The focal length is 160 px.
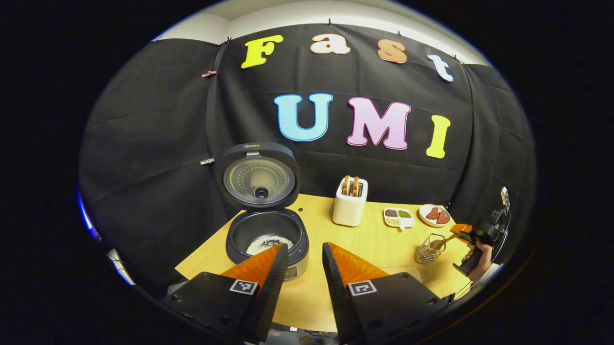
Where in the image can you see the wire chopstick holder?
[429,249]

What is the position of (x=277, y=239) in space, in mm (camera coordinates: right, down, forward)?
(-108, 239, 466)

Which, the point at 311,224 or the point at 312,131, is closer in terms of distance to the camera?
the point at 311,224

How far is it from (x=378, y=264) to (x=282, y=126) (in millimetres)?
904

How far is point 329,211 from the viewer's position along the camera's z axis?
2.494 ft

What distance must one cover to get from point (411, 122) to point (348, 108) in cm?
36.7

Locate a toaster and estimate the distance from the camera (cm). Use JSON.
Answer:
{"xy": [350, 207], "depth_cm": 59.2}

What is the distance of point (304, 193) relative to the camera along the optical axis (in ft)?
3.28

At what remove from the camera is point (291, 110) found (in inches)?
32.21

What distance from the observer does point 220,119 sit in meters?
0.89

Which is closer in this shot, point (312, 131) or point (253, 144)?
point (253, 144)

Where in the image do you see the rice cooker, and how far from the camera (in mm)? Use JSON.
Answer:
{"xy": [266, 239], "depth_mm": 459}

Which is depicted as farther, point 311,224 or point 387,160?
point 387,160

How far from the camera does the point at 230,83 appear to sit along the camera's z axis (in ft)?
2.57

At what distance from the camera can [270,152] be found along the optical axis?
347 mm

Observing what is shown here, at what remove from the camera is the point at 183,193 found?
2.294 feet

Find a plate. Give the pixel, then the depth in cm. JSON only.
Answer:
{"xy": [434, 215], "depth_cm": 59.1}

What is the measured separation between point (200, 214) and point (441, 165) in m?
1.62

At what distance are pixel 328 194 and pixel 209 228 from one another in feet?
2.93

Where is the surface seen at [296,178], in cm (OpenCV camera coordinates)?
(-3.9, 0.8, 42.4)

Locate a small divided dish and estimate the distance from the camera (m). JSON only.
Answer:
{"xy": [398, 218], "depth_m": 0.635}

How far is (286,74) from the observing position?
0.73 metres

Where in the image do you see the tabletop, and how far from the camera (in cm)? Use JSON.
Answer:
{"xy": [374, 239], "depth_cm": 53.6}
